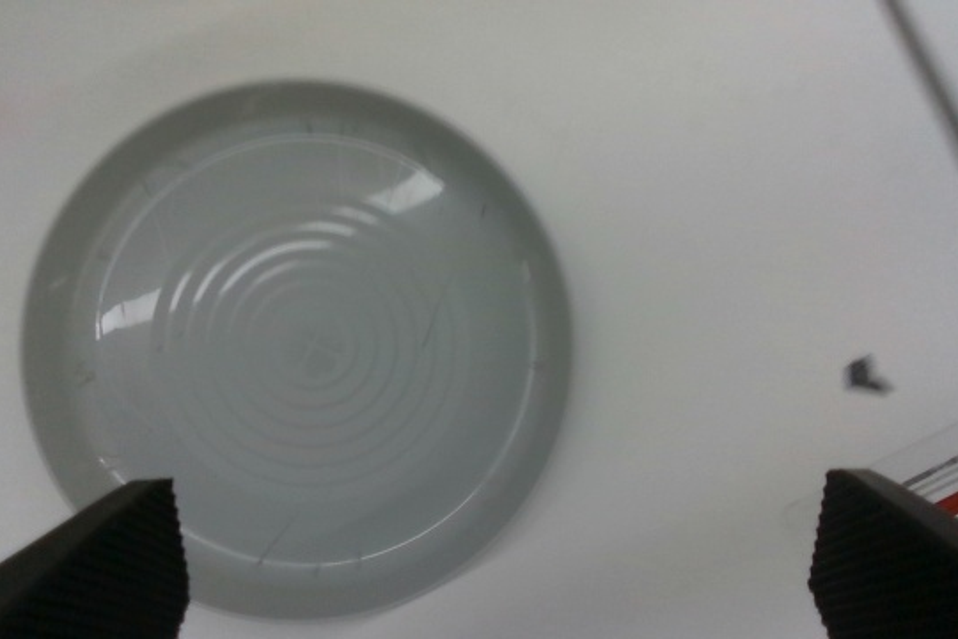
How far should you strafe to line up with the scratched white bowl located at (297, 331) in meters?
0.067 meters to the left, more or less.

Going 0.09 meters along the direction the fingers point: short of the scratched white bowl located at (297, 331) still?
yes

